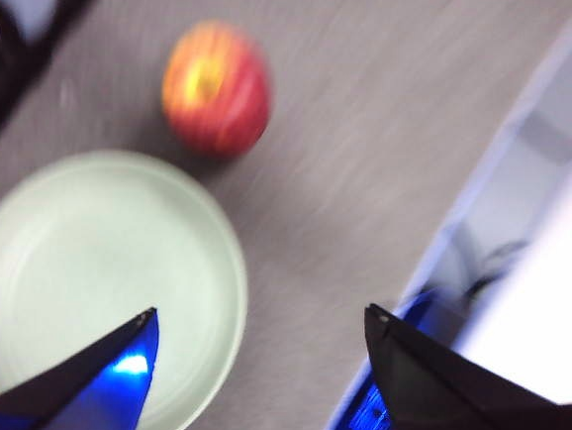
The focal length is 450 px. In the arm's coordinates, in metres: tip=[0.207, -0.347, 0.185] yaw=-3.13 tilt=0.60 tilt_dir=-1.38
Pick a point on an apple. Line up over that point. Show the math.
Apple: at (217, 90)
Going straight down, the gripper lands at: (296, 330)
Gap right in the picture ≈ -0.037 m
Gap up in the picture ≈ 0.134 m
Picture right, in the arm's axes = (cos(yaw), sin(yaw)) = (cos(-3.13), sin(-3.13)) = (-1.000, -0.012)
Picture up, in the arm's axes = (-sin(yaw), cos(yaw)) = (0.012, -1.000)
Move = gap right × picture right + gap up × picture up = -0.037 × (-1.000, -0.012) + 0.134 × (0.012, -1.000) = (0.039, -0.134) m
New position = tip + move = (0.207, -0.347) + (0.039, -0.134) = (0.246, -0.481) m
Length of the move = √(0.039² + (-0.134)²) = 0.140 m
Lined up before moving (within 0.02 m)? 0.140 ≥ 0.02, so no
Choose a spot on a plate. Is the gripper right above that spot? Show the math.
Plate: at (109, 235)
Going straight down, the gripper lands at: (296, 330)
Gap right in the picture ≈ -0.130 m
Gap up in the picture ≈ 0.068 m
Picture right, in the arm's axes = (cos(yaw), sin(yaw)) = (cos(-3.13), sin(-3.13)) = (-1.000, -0.012)
Picture up, in the arm's axes = (-sin(yaw), cos(yaw)) = (0.012, -1.000)
Move = gap right × picture right + gap up × picture up = -0.130 × (-1.000, -0.012) + 0.068 × (0.012, -1.000) = (0.131, -0.066) m
New position = tip + move = (0.207, -0.347) + (0.131, -0.066) = (0.338, -0.413) m
Length of the move = √(0.131² + (-0.066)²) = 0.147 m
Lined up (within 0.02 m)? 0.147 ≥ 0.02, so no
